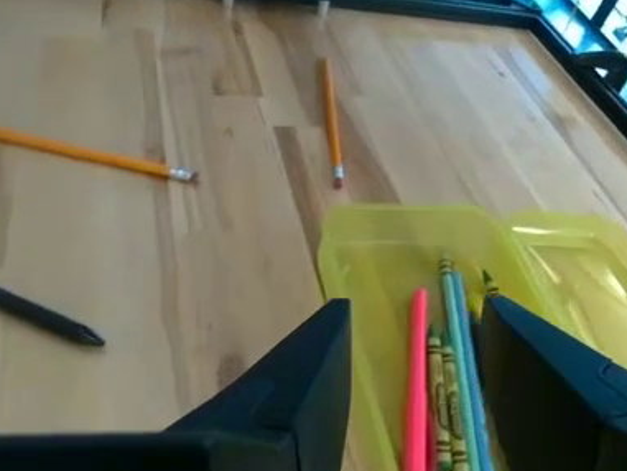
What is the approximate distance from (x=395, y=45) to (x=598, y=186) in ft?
0.89

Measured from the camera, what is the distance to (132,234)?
35.6cm

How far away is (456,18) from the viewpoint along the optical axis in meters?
0.68

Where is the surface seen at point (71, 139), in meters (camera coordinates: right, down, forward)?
(-0.173, -0.070, 0.402)

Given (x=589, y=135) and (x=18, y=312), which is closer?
(x=18, y=312)

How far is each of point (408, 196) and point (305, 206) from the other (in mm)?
93

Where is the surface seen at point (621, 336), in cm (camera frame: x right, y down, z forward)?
(23.2, 7.6, 38.0)

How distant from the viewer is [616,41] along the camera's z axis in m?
3.14

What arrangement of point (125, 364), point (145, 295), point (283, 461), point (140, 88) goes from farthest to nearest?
point (140, 88) > point (145, 295) > point (125, 364) > point (283, 461)

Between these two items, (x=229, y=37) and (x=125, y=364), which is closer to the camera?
(x=125, y=364)

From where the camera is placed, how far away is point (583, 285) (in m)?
0.41

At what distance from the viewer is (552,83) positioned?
0.63m

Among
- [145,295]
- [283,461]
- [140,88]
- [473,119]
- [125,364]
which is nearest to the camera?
[283,461]

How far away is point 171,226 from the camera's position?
0.37 metres

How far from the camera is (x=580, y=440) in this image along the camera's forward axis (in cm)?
6.0

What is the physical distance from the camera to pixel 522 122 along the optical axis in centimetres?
55.1

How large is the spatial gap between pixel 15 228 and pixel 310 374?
326 millimetres

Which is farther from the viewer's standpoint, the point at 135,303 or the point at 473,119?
the point at 473,119

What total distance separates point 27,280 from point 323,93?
0.30 meters

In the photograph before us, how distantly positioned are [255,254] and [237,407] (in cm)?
30.3

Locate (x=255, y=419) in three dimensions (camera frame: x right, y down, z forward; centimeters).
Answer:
(-0.6, 2.1, 6.1)

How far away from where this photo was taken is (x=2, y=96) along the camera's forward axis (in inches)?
16.39

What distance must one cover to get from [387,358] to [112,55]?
35.1 cm
